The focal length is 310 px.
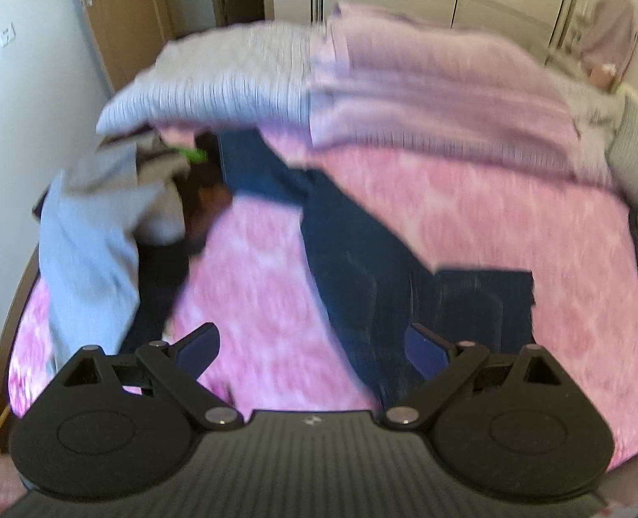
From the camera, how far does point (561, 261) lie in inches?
22.54

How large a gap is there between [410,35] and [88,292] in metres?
0.81

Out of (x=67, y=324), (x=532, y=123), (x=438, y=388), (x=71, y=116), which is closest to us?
(x=438, y=388)

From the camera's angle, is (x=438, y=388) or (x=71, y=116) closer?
(x=438, y=388)

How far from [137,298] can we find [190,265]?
0.16 metres

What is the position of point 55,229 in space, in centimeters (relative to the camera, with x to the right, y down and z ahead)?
(-46.6, -5.2, 40.0)

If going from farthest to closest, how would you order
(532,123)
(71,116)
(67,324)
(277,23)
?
(71,116) → (277,23) → (532,123) → (67,324)

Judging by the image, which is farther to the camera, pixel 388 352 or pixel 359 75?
pixel 359 75

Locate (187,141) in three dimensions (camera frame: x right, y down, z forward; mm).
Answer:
(-330, -296, 692)

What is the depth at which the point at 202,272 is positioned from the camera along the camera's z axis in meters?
0.54

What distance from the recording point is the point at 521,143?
64.6cm

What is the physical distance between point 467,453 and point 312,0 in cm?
218.3

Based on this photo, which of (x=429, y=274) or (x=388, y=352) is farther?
(x=429, y=274)

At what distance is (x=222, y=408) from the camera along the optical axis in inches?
2.50

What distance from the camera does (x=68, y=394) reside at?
0.05m

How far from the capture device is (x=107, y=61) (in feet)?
3.67

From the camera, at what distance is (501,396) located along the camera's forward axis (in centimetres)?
6.2

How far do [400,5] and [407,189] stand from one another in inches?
67.66

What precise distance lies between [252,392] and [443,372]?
413mm

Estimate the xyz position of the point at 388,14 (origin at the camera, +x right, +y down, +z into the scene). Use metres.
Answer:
(0.196, -0.674, 0.642)

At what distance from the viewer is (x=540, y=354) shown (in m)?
0.08

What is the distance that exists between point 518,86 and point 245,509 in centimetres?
85.3

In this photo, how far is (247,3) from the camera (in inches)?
84.88
